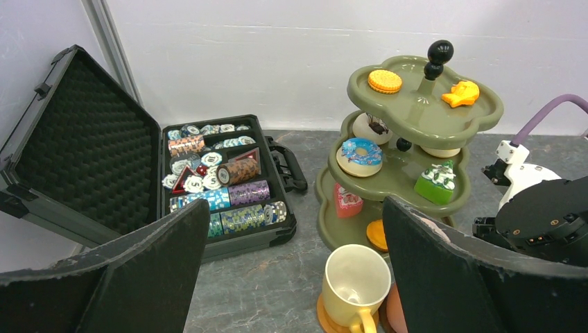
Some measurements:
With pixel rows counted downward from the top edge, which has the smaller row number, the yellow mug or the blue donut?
the blue donut
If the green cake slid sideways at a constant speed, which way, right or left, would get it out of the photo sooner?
right
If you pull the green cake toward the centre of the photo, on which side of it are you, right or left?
left
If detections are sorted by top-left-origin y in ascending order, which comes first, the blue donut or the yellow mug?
the blue donut
